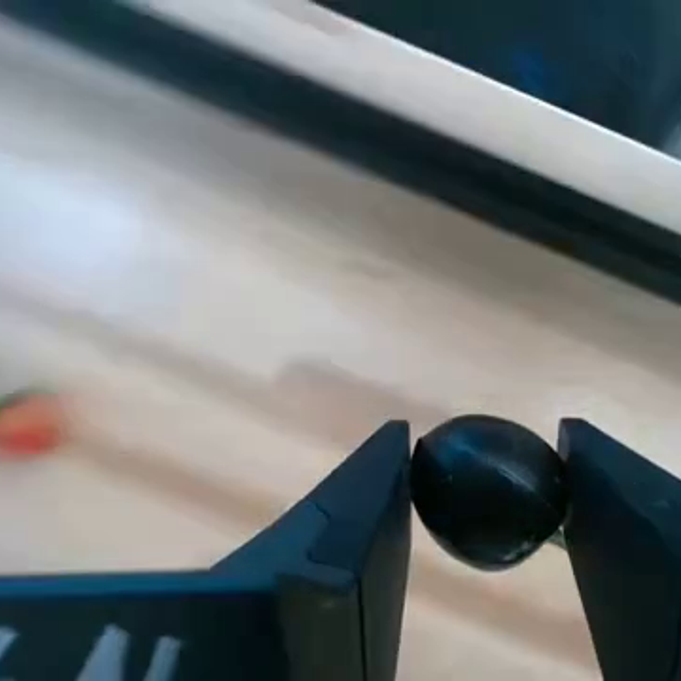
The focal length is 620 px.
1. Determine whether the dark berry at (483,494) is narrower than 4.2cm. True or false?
true
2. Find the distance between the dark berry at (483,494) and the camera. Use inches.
The camera is 3.7in from the dark berry at (483,494).
